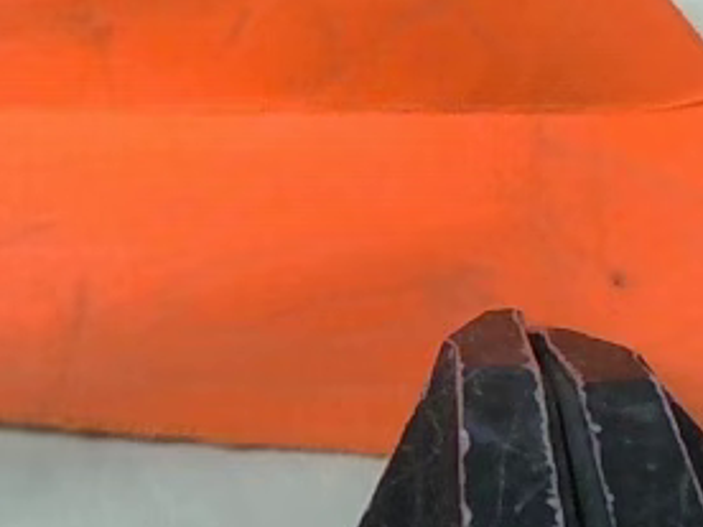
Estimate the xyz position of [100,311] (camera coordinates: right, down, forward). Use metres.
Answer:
(-0.025, 0.005, 0.104)

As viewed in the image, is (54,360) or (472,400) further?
(54,360)

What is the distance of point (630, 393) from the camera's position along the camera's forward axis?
0.077 meters

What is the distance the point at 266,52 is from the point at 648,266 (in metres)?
0.051

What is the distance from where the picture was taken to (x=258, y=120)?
0.121m

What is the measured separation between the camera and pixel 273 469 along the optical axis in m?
0.095

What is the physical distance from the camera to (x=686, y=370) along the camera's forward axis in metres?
0.099

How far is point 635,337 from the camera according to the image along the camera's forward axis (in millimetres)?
102

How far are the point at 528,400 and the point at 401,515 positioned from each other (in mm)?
13

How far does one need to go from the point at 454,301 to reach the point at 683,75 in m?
0.046

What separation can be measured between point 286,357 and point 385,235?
0.060 ft

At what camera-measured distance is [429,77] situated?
121mm

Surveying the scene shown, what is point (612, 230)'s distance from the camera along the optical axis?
111 millimetres

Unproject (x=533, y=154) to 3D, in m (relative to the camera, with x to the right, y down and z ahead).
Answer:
(0.022, -0.013, 0.118)

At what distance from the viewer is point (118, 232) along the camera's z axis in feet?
0.361

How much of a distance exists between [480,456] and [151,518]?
0.039m

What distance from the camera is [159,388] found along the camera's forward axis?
3.92 inches

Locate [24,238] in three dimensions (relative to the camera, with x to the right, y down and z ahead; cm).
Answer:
(-3.4, -0.3, 11.0)

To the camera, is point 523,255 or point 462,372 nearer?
point 462,372

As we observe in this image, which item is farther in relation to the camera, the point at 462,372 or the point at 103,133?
the point at 103,133

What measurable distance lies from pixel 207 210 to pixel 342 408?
0.094 feet
